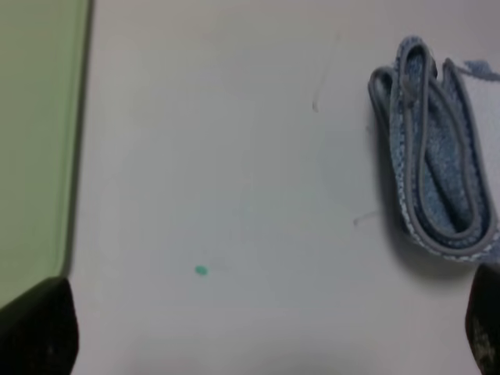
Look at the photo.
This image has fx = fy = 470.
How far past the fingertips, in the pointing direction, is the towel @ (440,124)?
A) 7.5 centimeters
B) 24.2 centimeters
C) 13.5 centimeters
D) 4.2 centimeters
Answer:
B) 24.2 centimeters
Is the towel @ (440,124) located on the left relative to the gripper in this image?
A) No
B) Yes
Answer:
A) No
